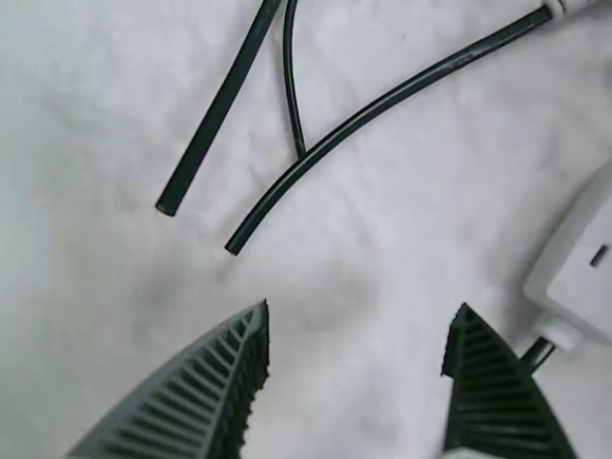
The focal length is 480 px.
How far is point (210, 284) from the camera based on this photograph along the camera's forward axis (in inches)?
6.52

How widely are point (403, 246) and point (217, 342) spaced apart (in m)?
0.074

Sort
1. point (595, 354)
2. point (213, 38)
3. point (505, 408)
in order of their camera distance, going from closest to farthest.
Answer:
point (505, 408), point (595, 354), point (213, 38)

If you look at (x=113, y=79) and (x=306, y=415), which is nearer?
(x=306, y=415)

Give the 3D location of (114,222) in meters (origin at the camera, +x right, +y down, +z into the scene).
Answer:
(-0.070, -0.003, 0.174)

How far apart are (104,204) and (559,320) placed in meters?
0.156

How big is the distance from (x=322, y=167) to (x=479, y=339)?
0.254 feet

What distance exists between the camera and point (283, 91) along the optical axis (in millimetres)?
166

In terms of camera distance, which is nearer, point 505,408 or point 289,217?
point 505,408

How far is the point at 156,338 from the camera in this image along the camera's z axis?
168 mm

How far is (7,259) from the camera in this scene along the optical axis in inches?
7.10

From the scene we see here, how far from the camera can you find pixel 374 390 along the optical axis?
0.504ft

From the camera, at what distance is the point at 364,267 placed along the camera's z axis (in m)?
0.157

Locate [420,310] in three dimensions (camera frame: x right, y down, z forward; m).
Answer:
(0.037, 0.026, 0.153)

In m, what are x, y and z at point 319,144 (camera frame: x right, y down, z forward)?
(0.004, -0.028, 0.157)

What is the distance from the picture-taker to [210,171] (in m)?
0.169

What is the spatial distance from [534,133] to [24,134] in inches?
7.20

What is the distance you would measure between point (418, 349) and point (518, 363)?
5.2 centimetres

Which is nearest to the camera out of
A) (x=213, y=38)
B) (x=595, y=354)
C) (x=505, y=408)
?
(x=505, y=408)

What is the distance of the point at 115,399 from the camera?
16.9 cm

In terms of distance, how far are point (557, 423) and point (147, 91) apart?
0.161 meters

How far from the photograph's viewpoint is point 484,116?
0.154 m

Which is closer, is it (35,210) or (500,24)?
(500,24)
